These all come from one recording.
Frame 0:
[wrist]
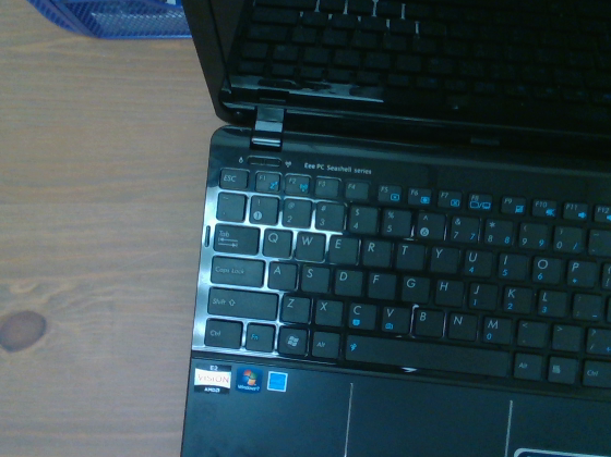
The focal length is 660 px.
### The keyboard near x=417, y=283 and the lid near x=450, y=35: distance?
approx. 12.3 centimetres

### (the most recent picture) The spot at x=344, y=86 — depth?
approx. 32.1 centimetres

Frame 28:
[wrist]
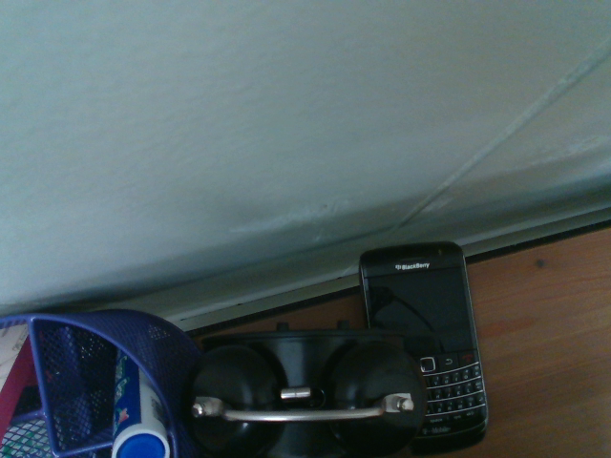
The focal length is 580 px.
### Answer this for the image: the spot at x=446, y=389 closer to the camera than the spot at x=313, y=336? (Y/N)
N

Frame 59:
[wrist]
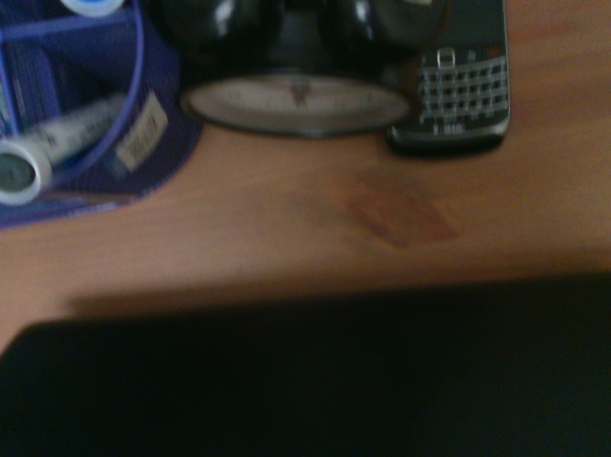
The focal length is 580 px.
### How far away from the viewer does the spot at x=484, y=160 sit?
approx. 29.1 centimetres

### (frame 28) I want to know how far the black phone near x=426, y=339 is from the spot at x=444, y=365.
approx. 1.6 centimetres

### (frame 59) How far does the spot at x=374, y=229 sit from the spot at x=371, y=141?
approx. 4.5 centimetres

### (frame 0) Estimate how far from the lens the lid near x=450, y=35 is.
approx. 32.3 centimetres

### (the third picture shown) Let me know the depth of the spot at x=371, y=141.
approx. 29.3 centimetres

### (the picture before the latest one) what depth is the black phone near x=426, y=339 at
approx. 30.6 centimetres

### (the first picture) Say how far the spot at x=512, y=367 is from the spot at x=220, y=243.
approx. 14.6 centimetres

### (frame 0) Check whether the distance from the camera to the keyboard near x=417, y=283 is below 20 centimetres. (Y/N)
N

